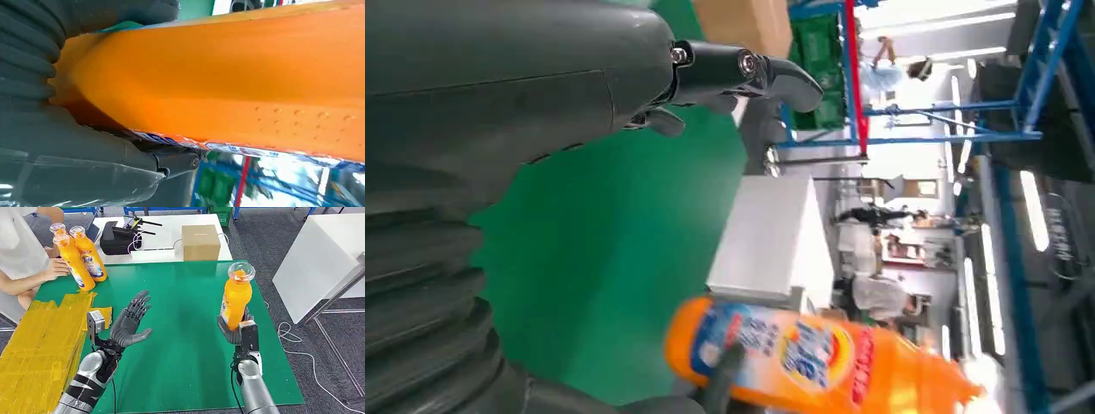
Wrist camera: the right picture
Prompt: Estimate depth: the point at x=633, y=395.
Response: 18.5 inches

